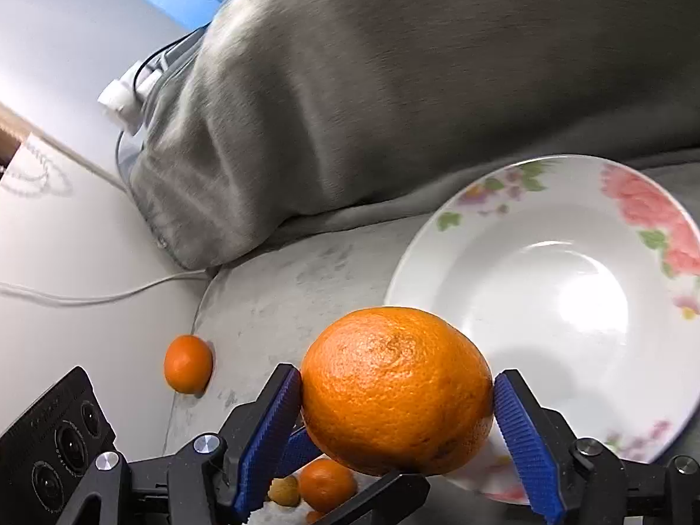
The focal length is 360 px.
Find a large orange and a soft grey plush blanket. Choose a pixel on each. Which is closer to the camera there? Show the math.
Large orange: pixel (396, 386), depth ~ 9.7 cm
Soft grey plush blanket: pixel (399, 51), depth ~ 15.6 cm
Compare the depths: 9.7 < 15.6
Answer: large orange
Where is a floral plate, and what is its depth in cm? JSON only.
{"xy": [572, 269], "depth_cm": 17.8}
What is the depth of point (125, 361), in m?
0.402
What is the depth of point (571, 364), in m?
0.160
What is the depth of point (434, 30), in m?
0.142
